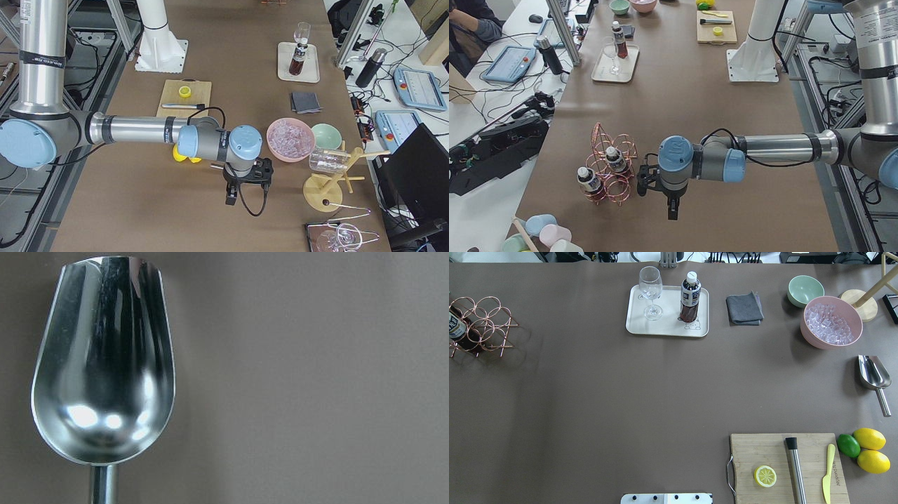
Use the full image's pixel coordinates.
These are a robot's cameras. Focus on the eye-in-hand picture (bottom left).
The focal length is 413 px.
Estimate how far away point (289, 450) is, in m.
0.321
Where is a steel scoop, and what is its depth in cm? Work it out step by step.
Location: (100, 378)
Edge pixels: (33, 415), (170, 415)
Size in the image = 170 - 33 = 137 px
Physical size ~ 9.2 cm
Distance = focal length * physical size / size in the image = 413 * 9.2 / 137 = 27.7 cm
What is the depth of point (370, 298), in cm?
30.8
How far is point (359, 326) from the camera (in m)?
0.310
